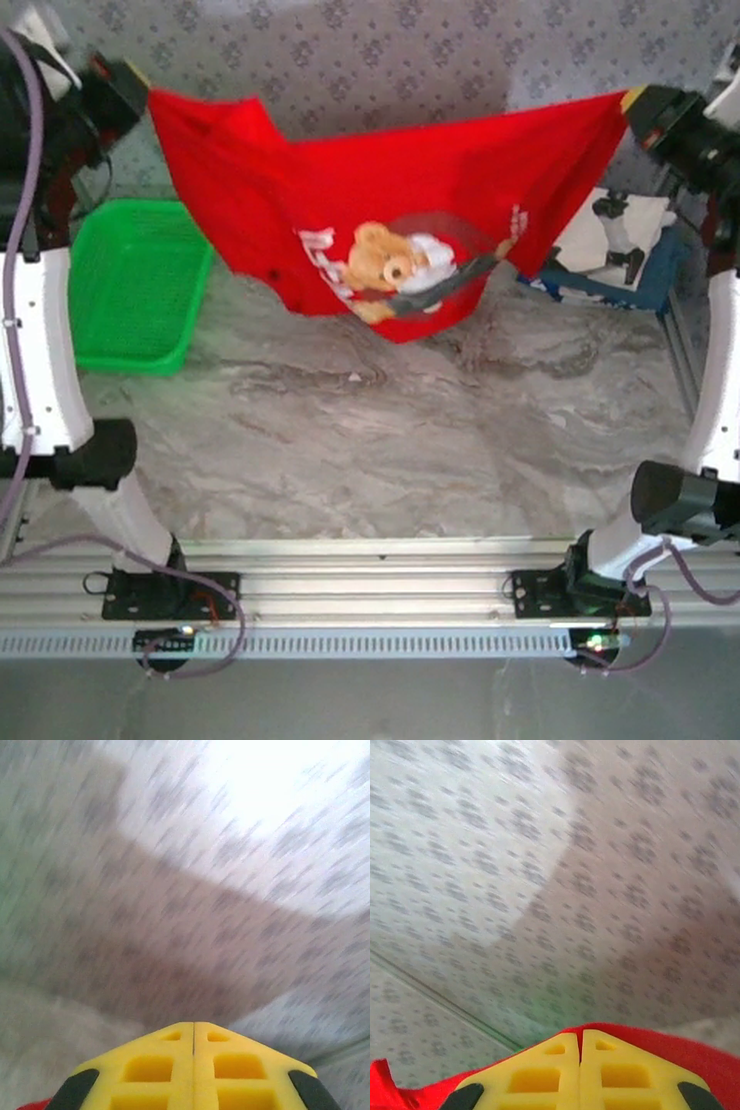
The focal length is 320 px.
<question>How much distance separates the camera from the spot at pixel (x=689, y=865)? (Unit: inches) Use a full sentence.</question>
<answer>The estimated depth of the spot at pixel (x=689, y=865) from the camera is 16.9 in.</answer>
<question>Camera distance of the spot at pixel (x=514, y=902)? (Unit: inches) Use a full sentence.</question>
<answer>In camera coordinates, the spot at pixel (x=514, y=902) has a depth of 23.5 in.</answer>
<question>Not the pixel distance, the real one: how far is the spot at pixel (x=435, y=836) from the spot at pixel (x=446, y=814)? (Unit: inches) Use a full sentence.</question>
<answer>The direct distance between the spot at pixel (x=435, y=836) and the spot at pixel (x=446, y=814) works out to 2.3 in.</answer>
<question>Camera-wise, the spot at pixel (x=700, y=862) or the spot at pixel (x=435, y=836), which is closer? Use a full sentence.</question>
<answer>Checking the spot at pixel (x=700, y=862) against the spot at pixel (x=435, y=836), the one with less depth is the spot at pixel (x=700, y=862).</answer>
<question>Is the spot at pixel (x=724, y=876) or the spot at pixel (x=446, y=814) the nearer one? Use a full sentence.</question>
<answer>From the camera's viewpoint, the closer of the spot at pixel (x=724, y=876) and the spot at pixel (x=446, y=814) is the spot at pixel (x=724, y=876).</answer>
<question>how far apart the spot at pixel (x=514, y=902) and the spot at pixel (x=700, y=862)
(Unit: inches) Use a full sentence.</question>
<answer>A straight line from the spot at pixel (x=514, y=902) to the spot at pixel (x=700, y=862) would be 12.9 in long.</answer>
